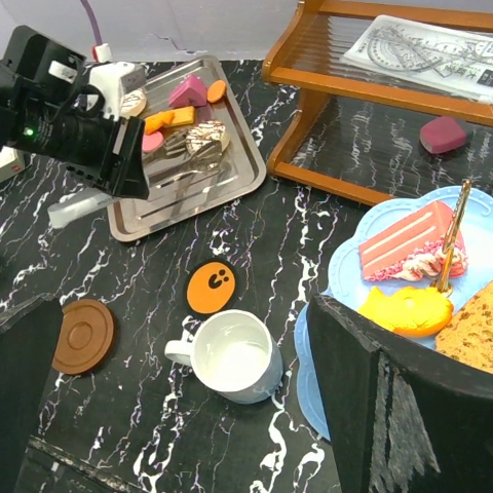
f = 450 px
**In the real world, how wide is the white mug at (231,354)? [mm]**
106

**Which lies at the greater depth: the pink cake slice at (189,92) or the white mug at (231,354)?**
pink cake slice

